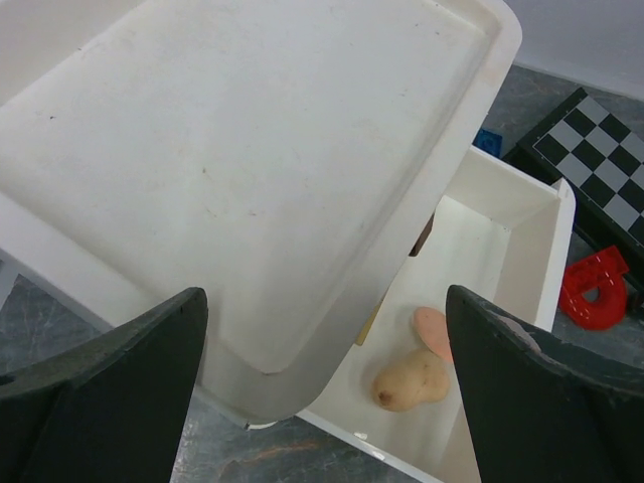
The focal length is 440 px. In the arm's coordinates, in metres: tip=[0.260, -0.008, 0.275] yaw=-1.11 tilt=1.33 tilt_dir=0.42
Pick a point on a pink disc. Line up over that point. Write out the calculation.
Pink disc: at (432, 330)
Spot straight below the gripper: (314, 315)
Gap right in the picture: about 0.109 m
Gap up in the picture: about 0.032 m, ignoring height (the point only appears below the landing spot because of the viewpoint)
Picture right, in the arm's axes = (cos(yaw), sin(yaw)) = (cos(-1.11), sin(-1.11)) = (0.445, -0.896)
Picture up, in the arm's axes = (-sin(yaw), cos(yaw)) = (0.896, 0.445)
Move = gap right * picture right + gap up * picture up = 0.109 * (0.445, -0.896) + 0.032 * (0.896, 0.445) = (0.077, -0.083) m
New position = tip + move = (0.260, -0.008) + (0.077, -0.083) = (0.337, -0.091) m
Distance to move = sqrt(0.077^2 + (-0.083)^2) = 0.113 m
Lined up to begin with (within 0.02 m)? 0.113 >= 0.02, so no
